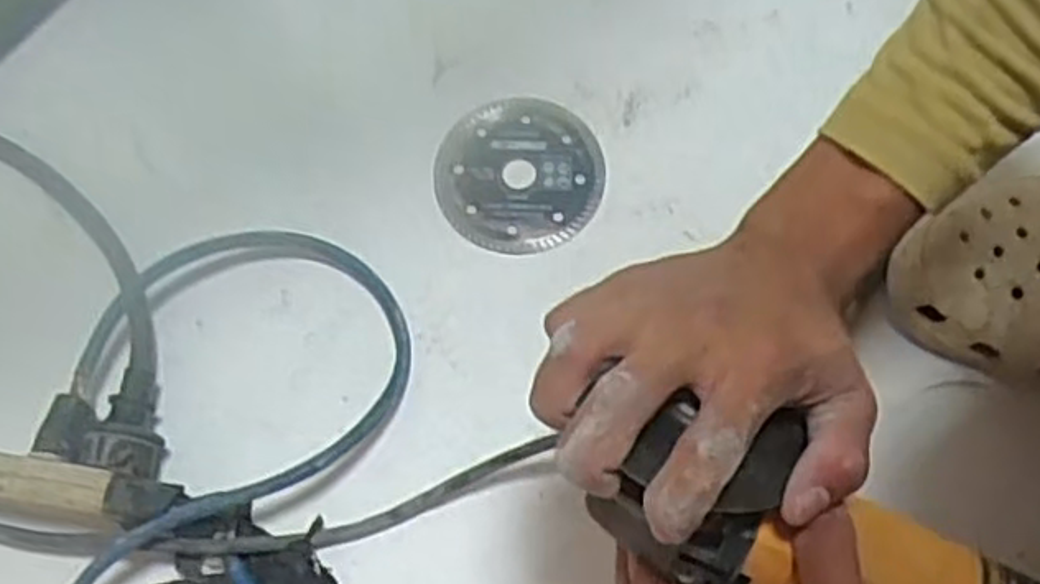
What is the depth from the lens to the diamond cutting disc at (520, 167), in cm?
60.7
